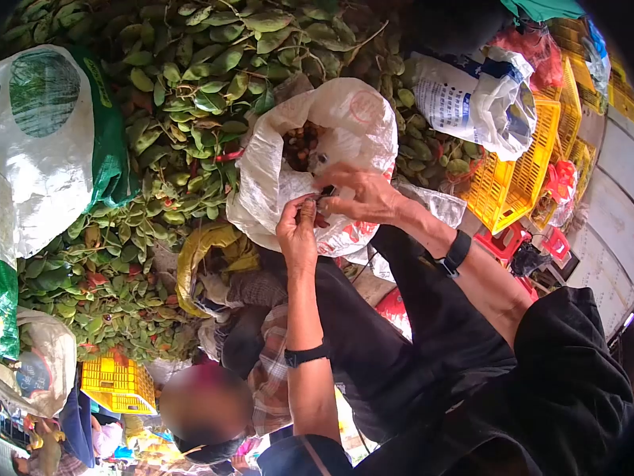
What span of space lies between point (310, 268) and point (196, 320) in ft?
3.37

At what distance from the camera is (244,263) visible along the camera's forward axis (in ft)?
2.63

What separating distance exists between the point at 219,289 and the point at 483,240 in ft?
5.45

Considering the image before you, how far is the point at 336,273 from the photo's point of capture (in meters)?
0.54

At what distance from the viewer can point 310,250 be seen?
354 millimetres

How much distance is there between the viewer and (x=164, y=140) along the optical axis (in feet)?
1.57

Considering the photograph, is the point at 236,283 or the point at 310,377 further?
the point at 236,283

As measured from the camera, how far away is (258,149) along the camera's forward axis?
16.19 inches

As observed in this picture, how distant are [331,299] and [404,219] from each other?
9.20 inches

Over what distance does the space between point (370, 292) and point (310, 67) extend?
4.031ft

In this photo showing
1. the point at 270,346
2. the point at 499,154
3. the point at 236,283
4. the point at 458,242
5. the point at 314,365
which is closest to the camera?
the point at 458,242

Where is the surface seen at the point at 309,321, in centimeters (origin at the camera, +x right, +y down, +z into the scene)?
(-1.0, 12.1, 34.0)

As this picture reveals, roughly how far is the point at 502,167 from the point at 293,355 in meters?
0.91

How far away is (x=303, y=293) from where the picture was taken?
344 mm

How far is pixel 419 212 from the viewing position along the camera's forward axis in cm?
30.2

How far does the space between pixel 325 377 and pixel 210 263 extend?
68.3 centimetres

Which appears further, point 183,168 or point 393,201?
point 183,168

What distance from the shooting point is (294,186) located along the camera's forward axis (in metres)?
0.50

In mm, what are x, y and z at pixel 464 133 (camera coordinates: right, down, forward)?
(403, -285, 529)

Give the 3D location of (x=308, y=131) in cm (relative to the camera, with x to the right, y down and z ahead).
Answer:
(-1.8, -27.0, 57.6)

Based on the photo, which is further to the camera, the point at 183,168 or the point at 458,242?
the point at 183,168

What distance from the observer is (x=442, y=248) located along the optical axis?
29.0 cm

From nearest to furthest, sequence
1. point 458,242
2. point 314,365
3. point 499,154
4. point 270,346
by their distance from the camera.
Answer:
point 458,242 → point 314,365 → point 499,154 → point 270,346
